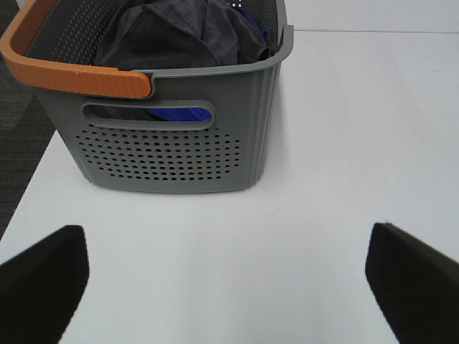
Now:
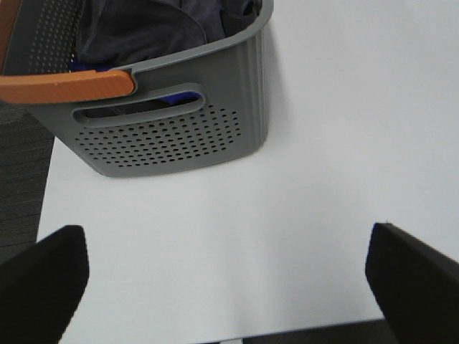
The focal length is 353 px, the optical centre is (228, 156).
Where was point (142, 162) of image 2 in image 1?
[135, 175]
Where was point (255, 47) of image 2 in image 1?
[270, 81]
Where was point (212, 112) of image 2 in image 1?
[216, 136]
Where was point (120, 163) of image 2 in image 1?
[113, 172]
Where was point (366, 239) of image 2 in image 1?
[345, 292]
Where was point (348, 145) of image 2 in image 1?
[339, 198]
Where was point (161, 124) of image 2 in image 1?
[164, 137]
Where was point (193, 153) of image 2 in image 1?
[188, 176]
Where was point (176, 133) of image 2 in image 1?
[177, 150]
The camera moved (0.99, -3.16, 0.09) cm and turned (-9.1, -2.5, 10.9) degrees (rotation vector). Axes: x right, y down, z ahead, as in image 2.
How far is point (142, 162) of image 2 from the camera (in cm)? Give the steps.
In image 1: (135, 175)
Lens distortion: small
Without the rotation = (135, 175) rotated by (9.1, 2.5, -10.9) degrees = (151, 135)
Parallax in y = 135 - 162 = -27 px
Pixels from centre = 135 - 156 = -21 px
Depth = (focal length * move down - pixels from centre * move ahead) / parallax = (353 * (-3.16) - (-21) * 0.09) / (-27) = (-1115.48 - (-1.89)) / (-27) = -1113.59 / (-27) = 41.2 cm
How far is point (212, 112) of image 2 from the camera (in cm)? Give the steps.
In image 1: (216, 136)
Lens distortion: small
Without the rotation = (216, 136) rotated by (9.1, 2.5, -10.9) degrees = (222, 80)
Parallax in y = 80 - 112 = -32 px
Pixels from centre = 80 - 156 = -76 px
Depth = (focal length * move down - pixels from centre * move ahead) / parallax = (353 * (-3.16) - (-76) * 0.09) / (-32) = (-1115.48 - (-6.84)) / (-32) = -1108.64 / (-32) = 34.6 cm
